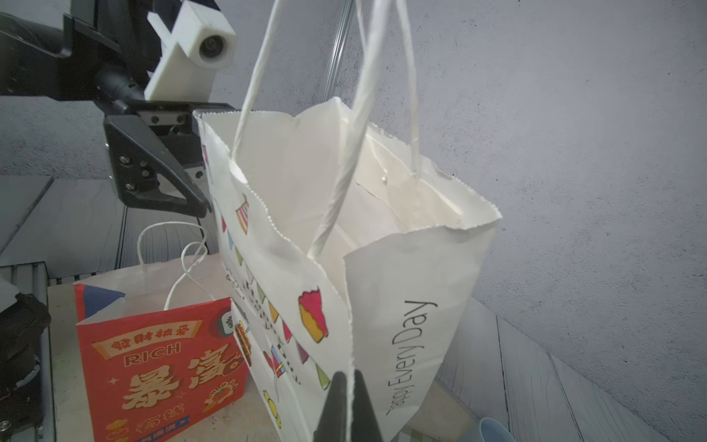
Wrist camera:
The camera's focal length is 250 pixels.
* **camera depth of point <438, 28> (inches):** 24.6
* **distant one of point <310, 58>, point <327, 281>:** point <310, 58>
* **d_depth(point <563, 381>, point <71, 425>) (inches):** 5.9
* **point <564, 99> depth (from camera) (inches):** 19.1
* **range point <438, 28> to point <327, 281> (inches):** 30.4
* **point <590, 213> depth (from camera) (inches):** 18.9
